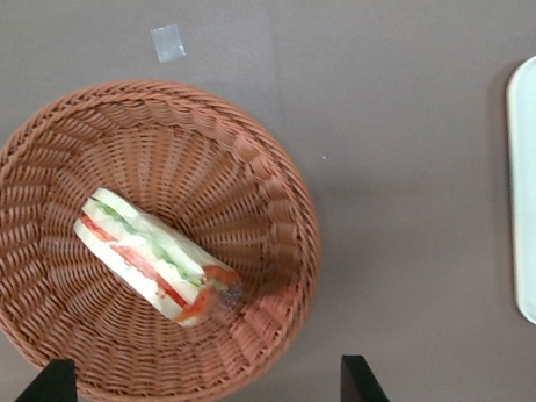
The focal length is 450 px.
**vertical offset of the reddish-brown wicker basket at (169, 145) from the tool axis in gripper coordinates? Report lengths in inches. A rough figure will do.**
The gripper should go 2 inches up.

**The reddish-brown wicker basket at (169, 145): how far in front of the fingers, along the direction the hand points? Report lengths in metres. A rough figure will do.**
0.26 metres forward.

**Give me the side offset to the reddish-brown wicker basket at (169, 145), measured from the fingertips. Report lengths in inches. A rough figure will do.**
2 inches to the left, roughly.

